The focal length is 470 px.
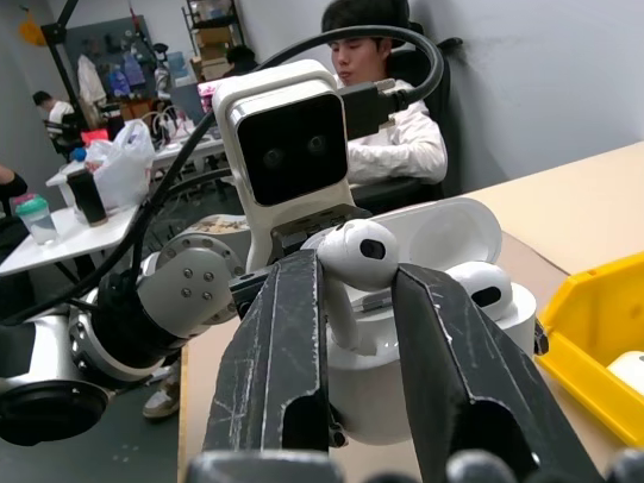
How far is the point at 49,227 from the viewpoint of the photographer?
4.148 feet

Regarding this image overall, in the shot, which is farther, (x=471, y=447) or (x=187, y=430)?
(x=187, y=430)

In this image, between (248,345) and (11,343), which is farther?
(11,343)

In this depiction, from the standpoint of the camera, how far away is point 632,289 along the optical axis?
33.9cm

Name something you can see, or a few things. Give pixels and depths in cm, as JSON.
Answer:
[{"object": "earbud", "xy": [356, 256], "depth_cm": 9.5}, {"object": "yellow bin", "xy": [627, 351], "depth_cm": 34.9}, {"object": "open case", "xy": [456, 233], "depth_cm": 16.4}]

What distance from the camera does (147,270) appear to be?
27.1 cm

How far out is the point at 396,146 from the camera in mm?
1095

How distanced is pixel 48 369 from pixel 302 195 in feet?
0.66

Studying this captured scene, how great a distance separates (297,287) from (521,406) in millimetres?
38

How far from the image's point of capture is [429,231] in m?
0.17

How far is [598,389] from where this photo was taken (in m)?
0.29

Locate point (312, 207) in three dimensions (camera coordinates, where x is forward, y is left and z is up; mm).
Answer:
(195, 4, 14)

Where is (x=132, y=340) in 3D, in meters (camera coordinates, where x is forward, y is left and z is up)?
(0.275, 0.111, -0.059)

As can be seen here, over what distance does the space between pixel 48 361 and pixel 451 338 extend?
0.934ft

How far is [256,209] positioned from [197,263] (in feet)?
0.28

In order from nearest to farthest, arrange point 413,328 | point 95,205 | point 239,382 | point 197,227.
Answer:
point 239,382
point 413,328
point 197,227
point 95,205

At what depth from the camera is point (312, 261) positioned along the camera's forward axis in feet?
0.31

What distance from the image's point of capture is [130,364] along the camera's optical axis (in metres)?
0.28
